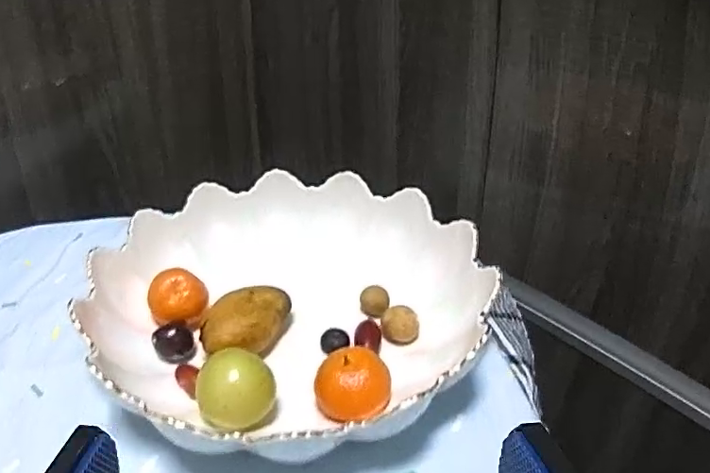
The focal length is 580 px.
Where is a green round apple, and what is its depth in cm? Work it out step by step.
Pixel: (236, 388)
Endpoints: (194, 391), (276, 391)
Apparent size = 276 − 194 = 82 px
True size ≈ 4.8 cm
Depth = focal length × true size ÷ apparent size = 580 × 4.8 ÷ 82 = 34.0 cm
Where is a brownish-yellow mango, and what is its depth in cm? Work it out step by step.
Pixel: (245, 319)
Endpoints: (205, 317), (287, 323)
Apparent size = √((287 − 205)² + (323 − 317)²) = 82 px
True size ≈ 5.8 cm
Depth = focal length × true size ÷ apparent size = 580 × 5.8 ÷ 82 = 41.0 cm
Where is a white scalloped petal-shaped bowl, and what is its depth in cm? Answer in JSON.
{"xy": [289, 227], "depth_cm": 49.2}
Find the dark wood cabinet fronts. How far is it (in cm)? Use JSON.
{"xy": [14, 114], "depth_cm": 58.3}
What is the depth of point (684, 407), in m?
0.427
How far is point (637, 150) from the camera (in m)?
0.390
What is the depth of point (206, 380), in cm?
33.5
